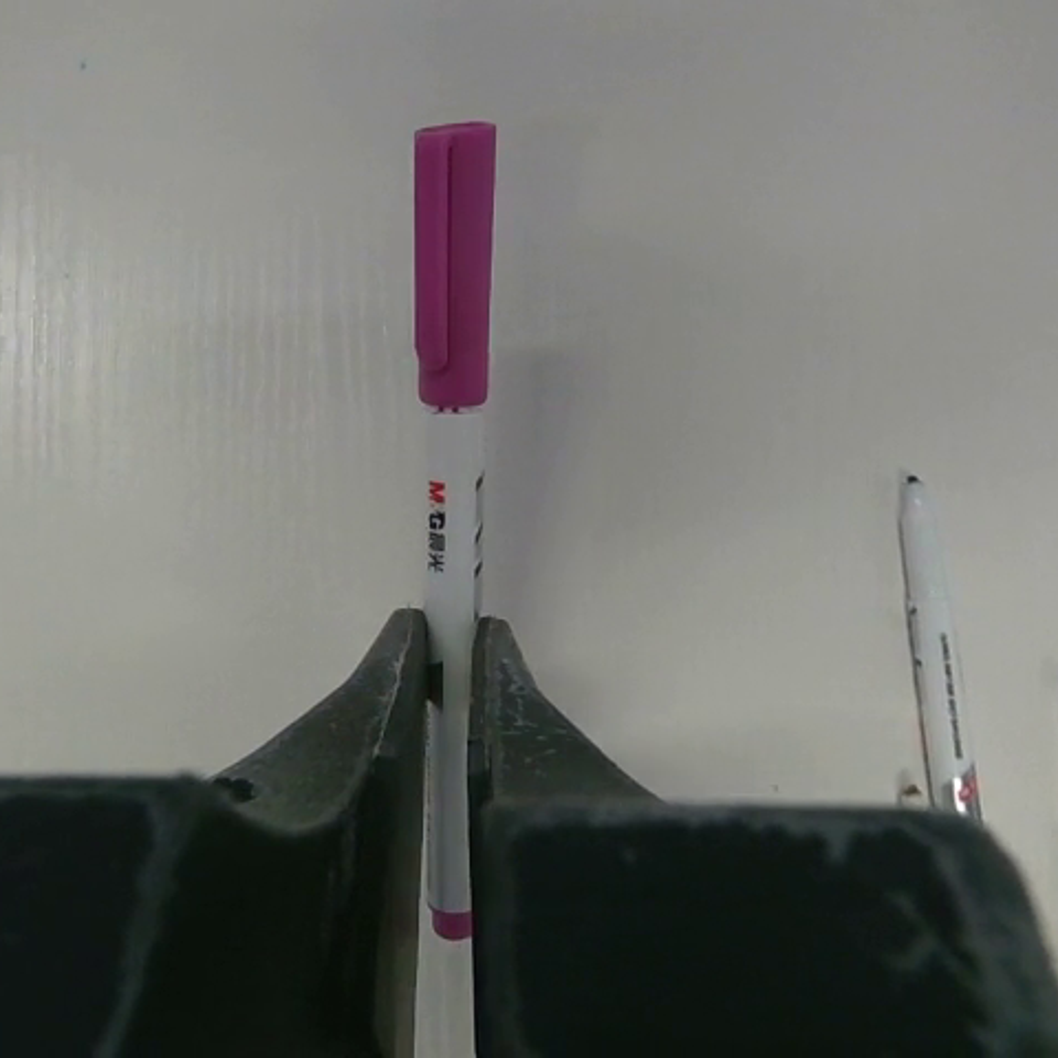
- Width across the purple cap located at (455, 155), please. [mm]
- 11 mm
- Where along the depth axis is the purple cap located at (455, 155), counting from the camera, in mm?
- 118 mm
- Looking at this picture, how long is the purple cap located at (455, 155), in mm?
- 39 mm
